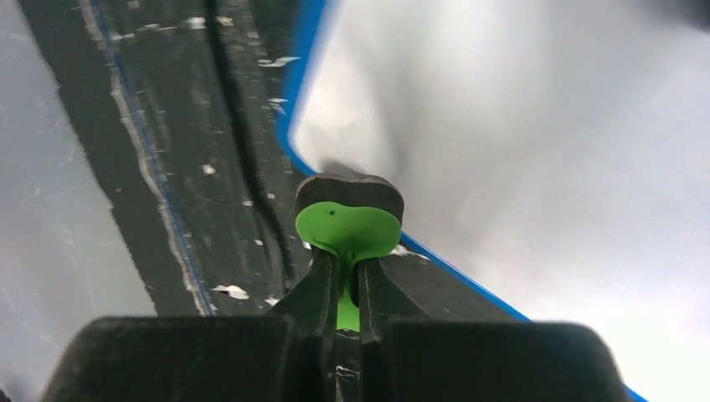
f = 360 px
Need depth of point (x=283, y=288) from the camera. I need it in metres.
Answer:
0.24 metres or so.
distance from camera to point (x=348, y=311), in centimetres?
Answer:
Maybe 12 centimetres.
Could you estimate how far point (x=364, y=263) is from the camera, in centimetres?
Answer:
Maybe 12 centimetres.
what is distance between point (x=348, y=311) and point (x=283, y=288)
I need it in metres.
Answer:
It comes to 0.13 metres.
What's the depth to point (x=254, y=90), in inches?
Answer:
It's roughly 7 inches from the lens.
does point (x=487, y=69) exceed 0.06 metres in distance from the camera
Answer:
Yes
